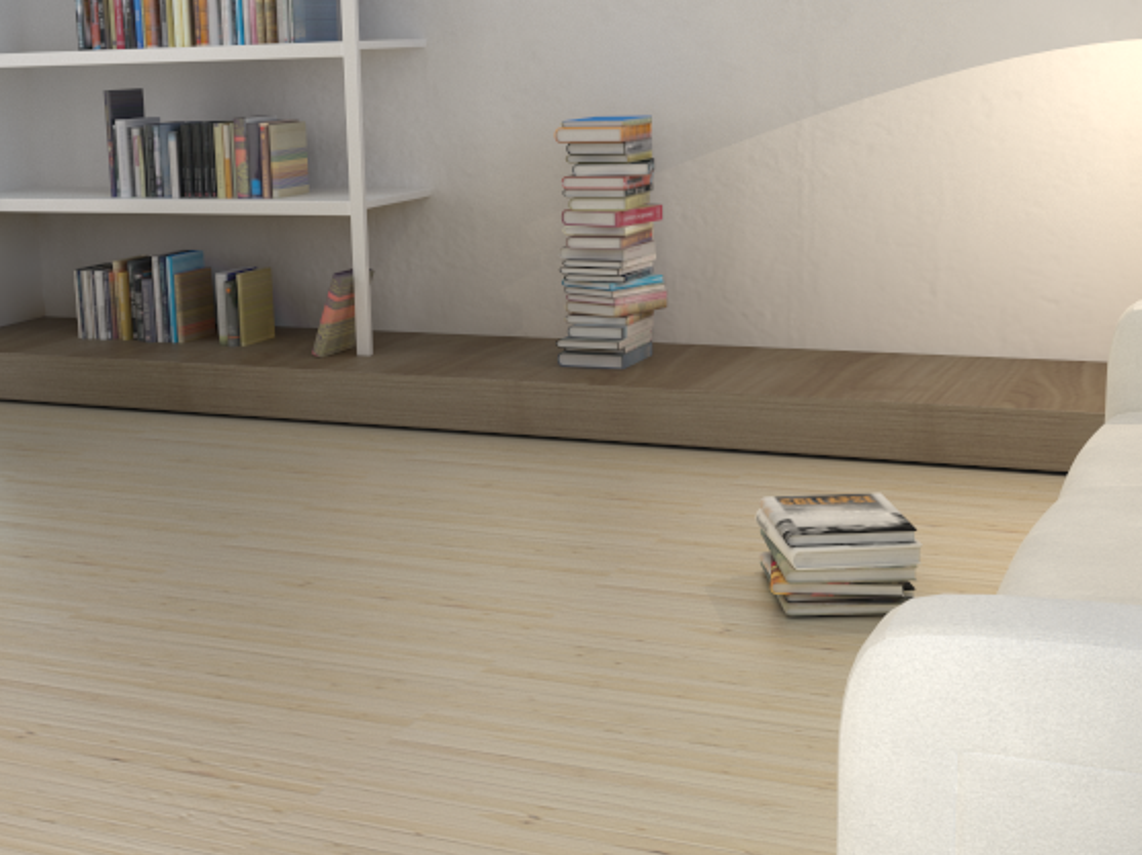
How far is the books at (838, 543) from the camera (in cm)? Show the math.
Edges: (765, 539), (917, 542)
True size ~ 29.6 cm
Apparent size = sqrt((917 - 765)**2 + (542 - 539)**2) = 152 px
Focal length ~ 1820 px
Distance = focal length * true size / apparent size = 1820 * 29.6 / 152 = 354.4 cm
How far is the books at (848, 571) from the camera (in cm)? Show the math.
Edges: (766, 550), (917, 566)
True size ~ 29.7 cm
Apparent size = sqrt((917 - 766)**2 + (566 - 550)**2) = 152 px
Distance = focal length * true size / apparent size = 1820 * 29.7 / 152 = 355.6 cm
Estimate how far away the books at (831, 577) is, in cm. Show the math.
Edges: (761, 562), (915, 578)
True size ~ 30.2 cm
Apparent size = sqrt((915 - 761)**2 + (578 - 562)**2) = 155 px
Distance = focal length * true size / apparent size = 1820 * 30.2 / 155 = 354.6 cm
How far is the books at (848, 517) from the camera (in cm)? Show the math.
Edges: (768, 523), (907, 518)
True size ~ 27.1 cm
Apparent size = sqrt((907 - 768)**2 + (523 - 518)**2) = 139 px
Distance = focal length * true size / apparent size = 1820 * 27.1 / 139 = 354.8 cm
